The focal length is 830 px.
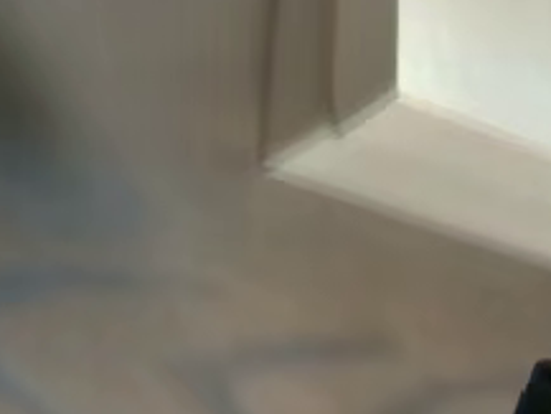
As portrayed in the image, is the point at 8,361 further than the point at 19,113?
No

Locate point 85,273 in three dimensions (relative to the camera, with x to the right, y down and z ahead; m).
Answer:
(-0.078, 0.027, 0.336)

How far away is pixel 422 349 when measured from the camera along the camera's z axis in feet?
1.365

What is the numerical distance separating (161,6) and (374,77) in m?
0.122

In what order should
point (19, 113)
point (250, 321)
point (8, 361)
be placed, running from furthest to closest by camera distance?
point (250, 321) > point (19, 113) > point (8, 361)

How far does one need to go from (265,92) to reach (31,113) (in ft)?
0.398

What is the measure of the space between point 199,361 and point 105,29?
15.4 cm

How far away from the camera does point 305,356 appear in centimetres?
38.1

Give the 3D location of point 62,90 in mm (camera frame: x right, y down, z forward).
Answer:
(-94, -51, 351)

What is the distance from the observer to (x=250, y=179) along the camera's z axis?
391 millimetres

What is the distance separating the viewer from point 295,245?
394mm

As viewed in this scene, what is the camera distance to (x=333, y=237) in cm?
40.7

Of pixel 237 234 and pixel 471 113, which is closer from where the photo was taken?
pixel 471 113

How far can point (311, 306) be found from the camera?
0.389m

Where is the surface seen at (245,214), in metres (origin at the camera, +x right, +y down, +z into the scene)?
(-0.015, 0.003, 0.384)

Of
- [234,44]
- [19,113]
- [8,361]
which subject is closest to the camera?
[8,361]

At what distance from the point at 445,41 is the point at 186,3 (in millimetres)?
134

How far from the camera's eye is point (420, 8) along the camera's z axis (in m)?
0.328

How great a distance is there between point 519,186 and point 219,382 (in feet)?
0.521

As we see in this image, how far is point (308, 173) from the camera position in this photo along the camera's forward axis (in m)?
0.401

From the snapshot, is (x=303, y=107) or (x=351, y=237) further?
(x=351, y=237)

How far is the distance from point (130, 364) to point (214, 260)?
6.1 cm

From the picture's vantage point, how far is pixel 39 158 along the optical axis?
0.337 metres
